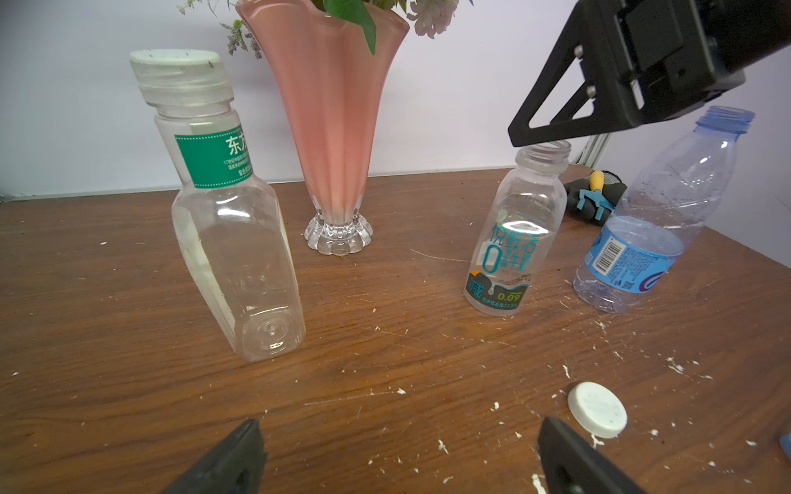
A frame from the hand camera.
> If this photo were flipped upside down, would the white cap @ x=597, y=409 appear below the uncapped blue-labelled bottle @ x=641, y=240?
no
> If the image were rotated a full 360 degrees, which side would the white cap @ x=597, y=409 be on, left or right?
right
> If a left-to-right scan line sweeps across the photo, does it pass the gripper before or after the white cap @ x=597, y=409?
before
> If the screen darkens row by row starting at the bottom, which of the uncapped blue-labelled bottle @ x=641, y=240 or the white cap @ x=597, y=409 goes dark first?
the white cap
